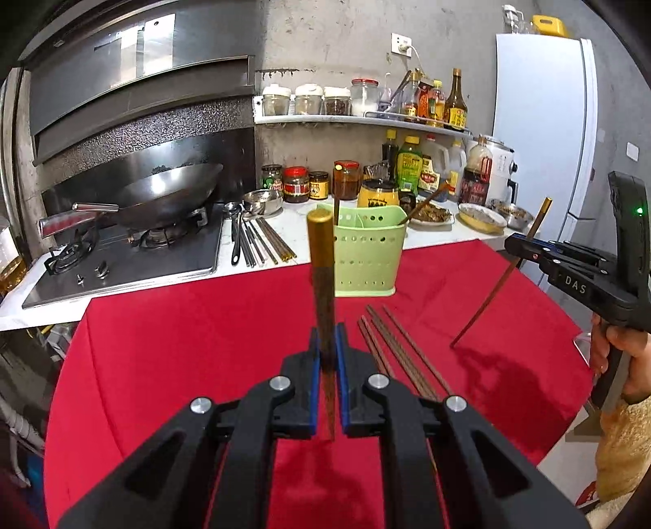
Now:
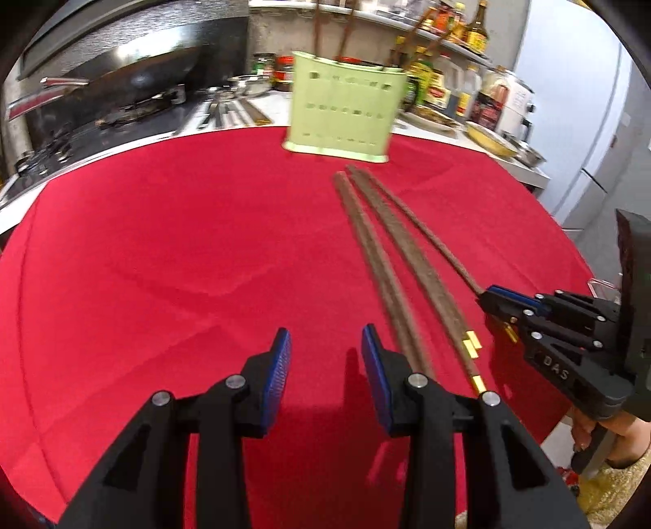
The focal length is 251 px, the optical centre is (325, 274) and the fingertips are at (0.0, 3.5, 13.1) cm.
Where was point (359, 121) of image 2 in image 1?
[372, 268]
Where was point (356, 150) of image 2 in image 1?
[372, 289]
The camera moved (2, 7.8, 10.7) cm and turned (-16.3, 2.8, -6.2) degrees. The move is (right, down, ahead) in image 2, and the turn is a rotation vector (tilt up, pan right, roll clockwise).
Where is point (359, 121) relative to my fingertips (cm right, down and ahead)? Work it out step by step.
Same point in image 1: (372, 268)
Lens distortion: too large to triangulate
Depth by eye ~ 26.8 cm
Right of the camera ~ 4.2 cm
Down from the camera ~ -19.0 cm
Offset = (right, down, depth) - fingertips = (4.2, -19.0, 26.8) - (0.0, 3.5, 13.1) = (4.2, -22.5, 13.7) cm
If I closed now, would that point be between the fingertips? no
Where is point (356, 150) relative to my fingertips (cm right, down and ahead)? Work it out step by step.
Same point in image 1: (372, 289)
Lens distortion: too large to triangulate
Depth by eye ~ 30.2 cm
Right of the camera ~ 4.2 cm
Down from the camera ~ -16.4 cm
Offset = (right, down, depth) - fingertips = (4.2, -16.4, 30.2) - (0.0, 3.5, 13.1) = (4.2, -19.9, 17.1) cm
If I closed now, would that point be between the fingertips? no
